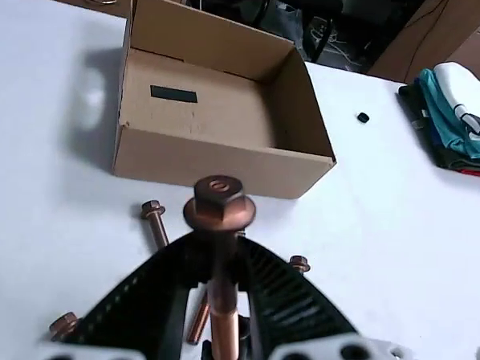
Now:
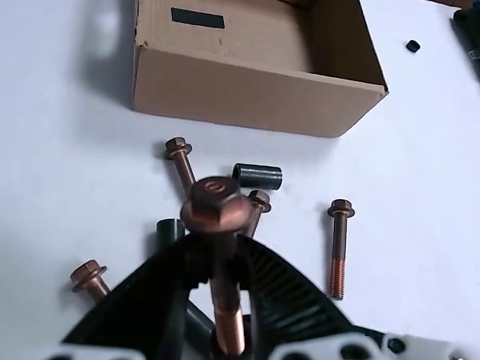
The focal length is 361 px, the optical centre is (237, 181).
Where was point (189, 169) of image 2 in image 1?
[161, 227]
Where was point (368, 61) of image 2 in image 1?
[319, 135]
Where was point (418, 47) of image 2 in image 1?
[367, 118]
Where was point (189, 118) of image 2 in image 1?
[163, 182]
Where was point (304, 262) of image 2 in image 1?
hidden
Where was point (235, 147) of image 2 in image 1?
hidden
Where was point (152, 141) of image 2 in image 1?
[129, 202]
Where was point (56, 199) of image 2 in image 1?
[39, 257]
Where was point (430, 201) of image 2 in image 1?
[378, 256]
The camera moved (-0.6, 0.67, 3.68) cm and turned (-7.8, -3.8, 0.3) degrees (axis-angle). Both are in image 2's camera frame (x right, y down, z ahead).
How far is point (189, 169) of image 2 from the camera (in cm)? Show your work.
In image 1: (161, 227)
Lens distortion: small
Without the rotation = (161, 227) rotated by (7.8, 3.8, -0.3) degrees = (186, 178)
Parallax in y = 178 − 169 = 9 px, too small to triangulate
Estimated depth ≈ 25.0 cm
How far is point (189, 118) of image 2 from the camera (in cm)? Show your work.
In image 1: (163, 182)
Lens distortion: small
Without the rotation = (163, 182) rotated by (7.8, 3.8, -0.3) degrees = (187, 133)
Parallax in y = 133 − 118 = 15 px
Pixels from centre = 133 − 181 = -48 px
Depth = (focal length × move down − pixels from centre × move ahead) / parallax = (361 × 0.67 − (-48) × 3.68) / 15 = (241.87 − (-176.64)) / 15 = 418.51 / 15 = 27.9 cm
